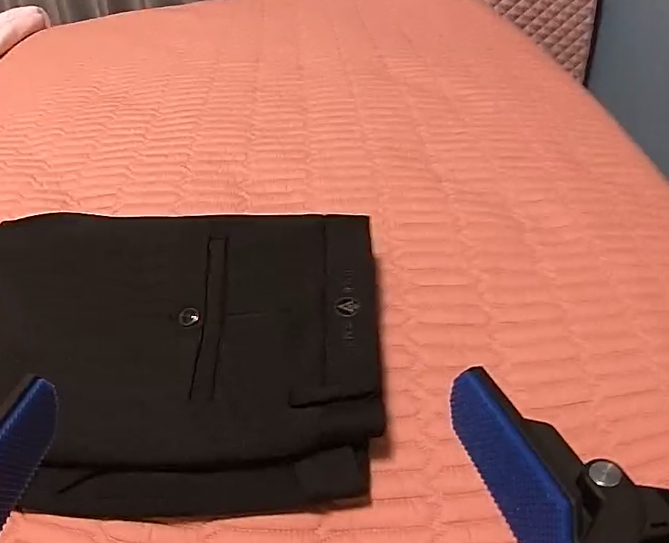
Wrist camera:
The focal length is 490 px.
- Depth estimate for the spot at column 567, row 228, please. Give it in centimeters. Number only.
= 44.6
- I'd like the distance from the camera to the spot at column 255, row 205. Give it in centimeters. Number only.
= 46.7
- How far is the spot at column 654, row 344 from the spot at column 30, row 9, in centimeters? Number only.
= 151.8
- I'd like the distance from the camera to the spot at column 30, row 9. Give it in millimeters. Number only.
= 1018
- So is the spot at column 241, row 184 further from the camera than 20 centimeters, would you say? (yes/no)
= Yes.
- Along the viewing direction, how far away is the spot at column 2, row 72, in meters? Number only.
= 0.786
